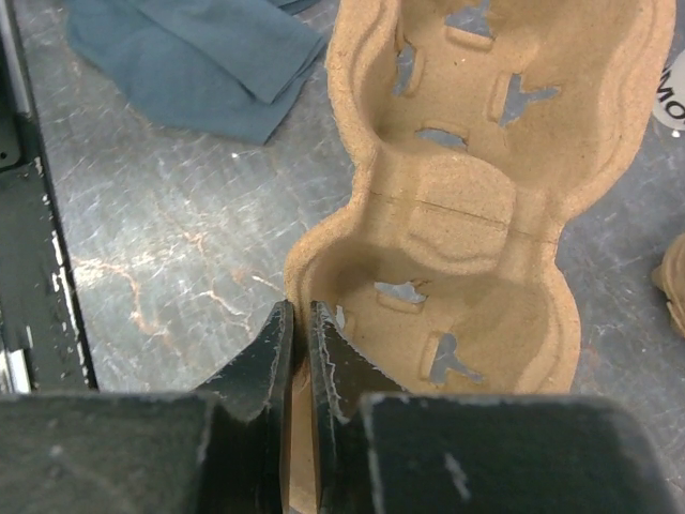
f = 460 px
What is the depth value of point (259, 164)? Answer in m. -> Its depth is about 0.406 m.
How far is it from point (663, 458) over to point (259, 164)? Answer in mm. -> Estimated: 418 mm.
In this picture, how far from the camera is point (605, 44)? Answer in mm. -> It's 160 mm away.
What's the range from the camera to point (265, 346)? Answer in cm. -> Roughly 10.1 cm from the viewpoint.
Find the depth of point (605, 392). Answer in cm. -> Looks like 40.3 cm.
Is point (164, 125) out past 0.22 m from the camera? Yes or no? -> Yes
